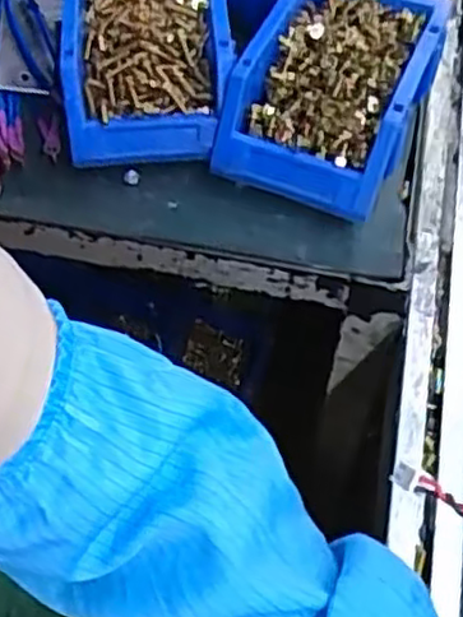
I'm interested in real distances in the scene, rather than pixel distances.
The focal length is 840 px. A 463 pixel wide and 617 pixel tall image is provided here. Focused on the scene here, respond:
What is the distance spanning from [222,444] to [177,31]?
0.981 feet

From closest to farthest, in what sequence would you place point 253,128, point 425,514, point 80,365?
1. point 80,365
2. point 425,514
3. point 253,128

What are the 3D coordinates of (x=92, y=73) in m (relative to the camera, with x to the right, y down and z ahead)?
(-0.089, -0.150, 0.529)

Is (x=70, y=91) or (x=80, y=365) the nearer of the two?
(x=80, y=365)

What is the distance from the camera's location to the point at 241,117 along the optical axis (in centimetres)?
52.5

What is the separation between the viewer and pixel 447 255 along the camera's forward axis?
21.82 inches

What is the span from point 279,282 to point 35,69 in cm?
24.1

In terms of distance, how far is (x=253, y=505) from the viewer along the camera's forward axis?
330mm

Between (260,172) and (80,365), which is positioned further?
(260,172)

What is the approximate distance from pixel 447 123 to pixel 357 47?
0.124 meters

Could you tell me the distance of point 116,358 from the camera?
32.0cm

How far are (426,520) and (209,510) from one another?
201 millimetres

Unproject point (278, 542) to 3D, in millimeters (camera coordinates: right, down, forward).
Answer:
(18, 90, 329)

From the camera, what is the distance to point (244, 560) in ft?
1.023

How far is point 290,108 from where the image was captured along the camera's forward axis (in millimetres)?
517

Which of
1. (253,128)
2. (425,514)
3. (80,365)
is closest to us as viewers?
(80,365)

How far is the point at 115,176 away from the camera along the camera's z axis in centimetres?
54.9

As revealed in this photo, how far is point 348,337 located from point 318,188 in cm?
10.8

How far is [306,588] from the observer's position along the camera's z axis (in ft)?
1.050

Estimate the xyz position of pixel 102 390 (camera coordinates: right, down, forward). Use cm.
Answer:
(-4.8, 3.0, 31.2)

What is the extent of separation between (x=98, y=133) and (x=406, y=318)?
22.4 centimetres

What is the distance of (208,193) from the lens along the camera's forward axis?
538 mm

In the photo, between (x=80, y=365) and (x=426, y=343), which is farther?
(x=426, y=343)
